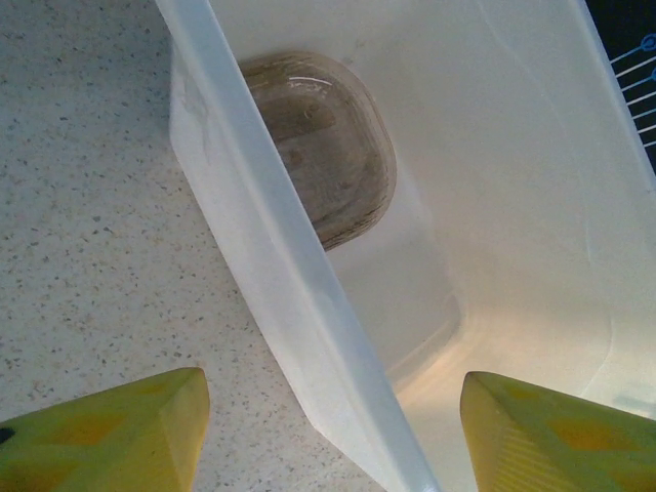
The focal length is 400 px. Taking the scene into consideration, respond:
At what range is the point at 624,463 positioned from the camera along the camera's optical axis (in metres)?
0.057

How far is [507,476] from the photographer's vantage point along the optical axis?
70 mm

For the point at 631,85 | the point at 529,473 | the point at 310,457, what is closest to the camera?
the point at 529,473

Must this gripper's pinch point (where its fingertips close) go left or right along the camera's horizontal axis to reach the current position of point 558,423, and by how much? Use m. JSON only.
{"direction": "right", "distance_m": 0.038}

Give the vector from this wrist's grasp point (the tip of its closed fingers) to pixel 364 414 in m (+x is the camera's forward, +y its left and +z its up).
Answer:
(0.041, -0.011, -0.023)

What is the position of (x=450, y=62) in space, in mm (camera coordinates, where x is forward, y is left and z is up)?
(292, -90, 135)

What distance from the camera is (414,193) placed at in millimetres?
377

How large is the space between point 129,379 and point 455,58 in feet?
1.036

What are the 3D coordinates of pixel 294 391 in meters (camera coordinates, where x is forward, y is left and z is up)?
(0.295, 0.025, -0.108)

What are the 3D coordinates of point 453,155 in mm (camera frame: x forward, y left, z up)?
(329, -104, 75)

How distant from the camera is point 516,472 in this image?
0.067 meters

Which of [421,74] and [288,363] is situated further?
[421,74]

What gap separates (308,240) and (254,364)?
19.2 cm

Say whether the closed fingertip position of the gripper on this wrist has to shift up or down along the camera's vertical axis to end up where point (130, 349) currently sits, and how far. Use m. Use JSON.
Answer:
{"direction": "down", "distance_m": 0.034}

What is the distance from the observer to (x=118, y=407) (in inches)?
2.80

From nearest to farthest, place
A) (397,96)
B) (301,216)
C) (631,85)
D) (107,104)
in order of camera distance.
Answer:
(301,216)
(107,104)
(397,96)
(631,85)

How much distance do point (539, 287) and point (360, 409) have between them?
0.234m

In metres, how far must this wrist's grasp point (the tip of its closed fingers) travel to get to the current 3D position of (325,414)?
0.165

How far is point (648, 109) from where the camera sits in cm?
46.5

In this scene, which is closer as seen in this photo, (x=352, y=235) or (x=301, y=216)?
(x=301, y=216)

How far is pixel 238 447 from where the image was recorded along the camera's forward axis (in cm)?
28.0

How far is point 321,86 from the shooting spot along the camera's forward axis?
1.069 ft

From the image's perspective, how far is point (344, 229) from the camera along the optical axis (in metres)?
0.326

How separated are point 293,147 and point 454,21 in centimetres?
14.5

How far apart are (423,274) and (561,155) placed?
15.3 cm

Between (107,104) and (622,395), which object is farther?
(107,104)
